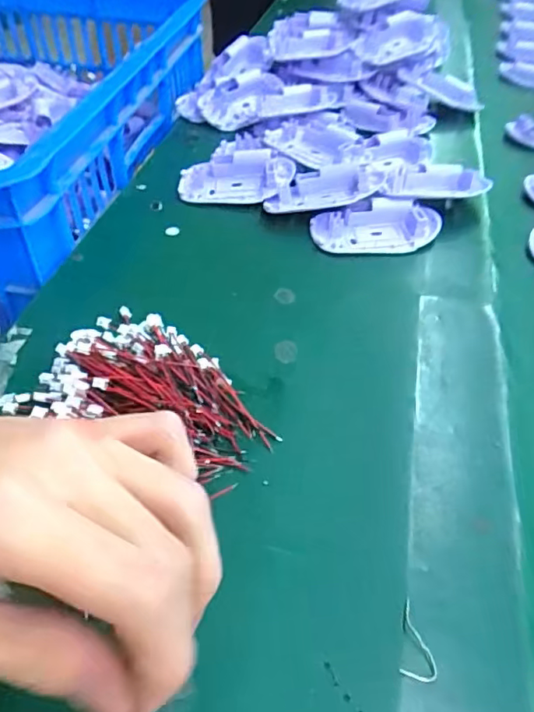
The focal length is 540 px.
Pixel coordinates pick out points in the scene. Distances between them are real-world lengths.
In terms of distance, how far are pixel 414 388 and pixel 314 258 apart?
13.1 centimetres

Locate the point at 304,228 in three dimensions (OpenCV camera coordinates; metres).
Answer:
(0.029, -0.098, 0.418)

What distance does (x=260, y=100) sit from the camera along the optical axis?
20.33 inches

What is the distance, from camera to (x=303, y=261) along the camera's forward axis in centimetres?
38.5

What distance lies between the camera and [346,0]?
1.898 feet

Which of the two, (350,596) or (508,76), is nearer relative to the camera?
(350,596)

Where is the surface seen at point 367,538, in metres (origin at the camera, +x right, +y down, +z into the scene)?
(0.046, 0.084, 0.248)

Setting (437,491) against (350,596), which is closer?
(350,596)

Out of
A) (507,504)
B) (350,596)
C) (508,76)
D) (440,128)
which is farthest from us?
(508,76)

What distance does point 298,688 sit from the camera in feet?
0.673

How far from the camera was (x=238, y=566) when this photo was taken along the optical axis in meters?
0.237

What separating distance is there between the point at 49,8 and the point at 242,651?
710 mm

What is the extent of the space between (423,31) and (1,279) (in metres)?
0.473

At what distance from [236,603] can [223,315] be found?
7.39 inches

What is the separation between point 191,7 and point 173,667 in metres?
0.625

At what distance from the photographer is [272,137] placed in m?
0.466

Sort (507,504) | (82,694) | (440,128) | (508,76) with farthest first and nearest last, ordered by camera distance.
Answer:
1. (508,76)
2. (440,128)
3. (507,504)
4. (82,694)

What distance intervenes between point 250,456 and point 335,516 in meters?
0.051

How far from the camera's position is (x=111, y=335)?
12.39 inches

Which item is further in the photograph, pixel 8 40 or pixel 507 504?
pixel 8 40

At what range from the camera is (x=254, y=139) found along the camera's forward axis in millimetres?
495

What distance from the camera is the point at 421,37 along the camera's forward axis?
1.772ft

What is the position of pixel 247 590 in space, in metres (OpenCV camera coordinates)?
(-0.008, 0.099, 0.230)
